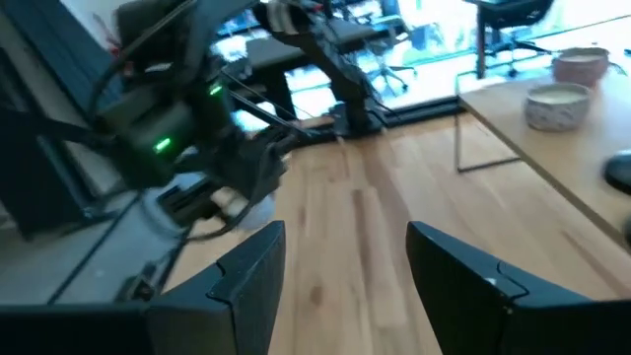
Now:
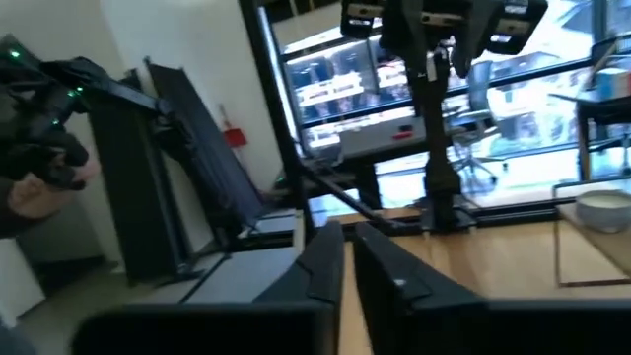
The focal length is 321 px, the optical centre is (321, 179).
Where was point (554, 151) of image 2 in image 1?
[457, 57]
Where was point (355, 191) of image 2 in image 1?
[267, 104]
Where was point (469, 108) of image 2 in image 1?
[382, 14]
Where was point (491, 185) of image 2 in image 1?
[403, 94]
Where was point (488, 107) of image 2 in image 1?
[399, 13]
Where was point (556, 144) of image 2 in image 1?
[459, 51]
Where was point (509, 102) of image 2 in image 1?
[419, 9]
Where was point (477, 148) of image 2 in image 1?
[390, 57]
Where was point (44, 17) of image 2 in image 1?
out of view
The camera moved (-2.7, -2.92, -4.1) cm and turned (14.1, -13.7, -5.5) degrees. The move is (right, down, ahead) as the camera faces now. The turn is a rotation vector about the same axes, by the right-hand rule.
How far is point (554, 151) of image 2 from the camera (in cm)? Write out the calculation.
Match in image 1: (457, 57)
Lens distortion: small
Without the rotation = (457, 57) rotated by (-14.1, 13.7, 5.5) degrees = (557, 149)
Shift in x = 557 − 554 = 3 px, too small to triangulate
Depth by eye ≈ 349.9 cm
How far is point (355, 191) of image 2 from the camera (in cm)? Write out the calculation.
Match in image 1: (267, 104)
Lens distortion: small
Without the rotation = (267, 104) rotated by (-14.1, 13.7, 5.5) degrees = (348, 184)
Shift in x = 348 − 355 = -7 px, too small to triangulate
Depth by eye ≈ 126.0 cm
